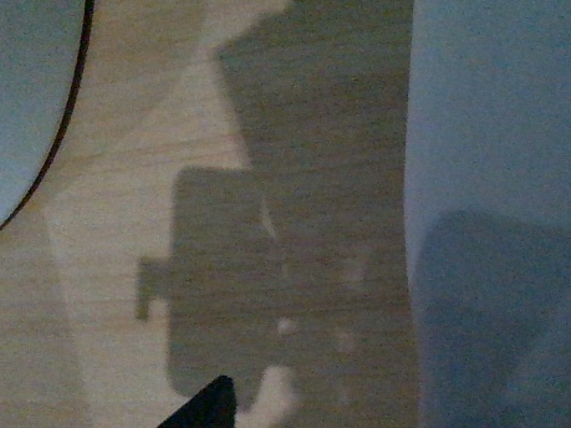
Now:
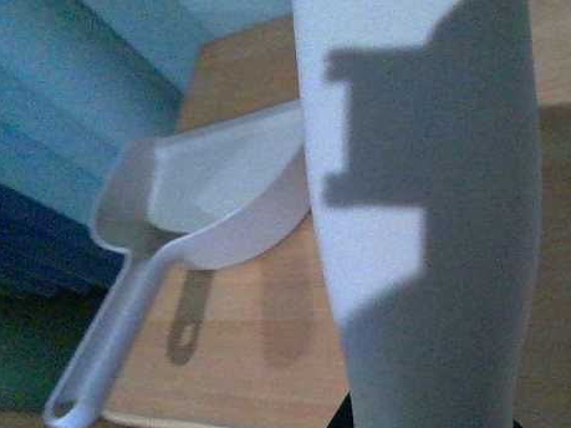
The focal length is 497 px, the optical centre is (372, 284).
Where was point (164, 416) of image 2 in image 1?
out of view
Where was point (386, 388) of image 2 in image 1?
moved
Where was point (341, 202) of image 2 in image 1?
moved
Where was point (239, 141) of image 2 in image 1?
out of view
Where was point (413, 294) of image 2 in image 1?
moved
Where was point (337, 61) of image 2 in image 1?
moved
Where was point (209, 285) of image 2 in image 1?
out of view
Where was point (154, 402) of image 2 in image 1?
out of view
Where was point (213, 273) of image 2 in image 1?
out of view
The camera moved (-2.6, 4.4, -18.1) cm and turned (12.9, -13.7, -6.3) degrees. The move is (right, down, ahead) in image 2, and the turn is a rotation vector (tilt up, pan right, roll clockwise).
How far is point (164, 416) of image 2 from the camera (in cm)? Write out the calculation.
In image 1: out of view, so can't triangulate
Depth ≈ 37.5 cm
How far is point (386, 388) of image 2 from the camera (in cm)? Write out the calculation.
In image 1: it moved, so can't triangulate
Depth ≈ 7.0 cm
